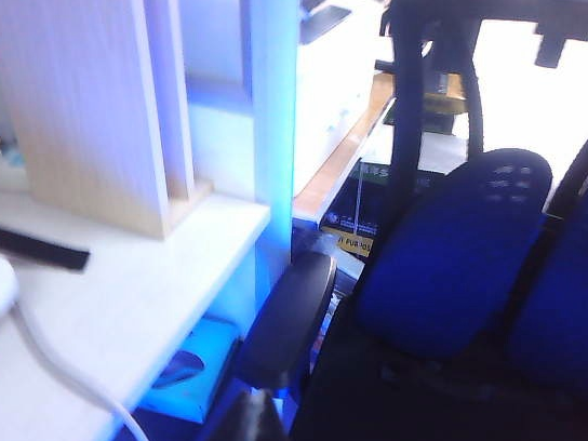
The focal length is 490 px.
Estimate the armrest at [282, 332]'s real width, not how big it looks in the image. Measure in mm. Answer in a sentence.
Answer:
The armrest at [282, 332] has a width of 77 mm.
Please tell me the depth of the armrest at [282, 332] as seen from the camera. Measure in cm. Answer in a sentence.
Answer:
In this image, the depth of the armrest at [282, 332] is roughly 61.0 cm.
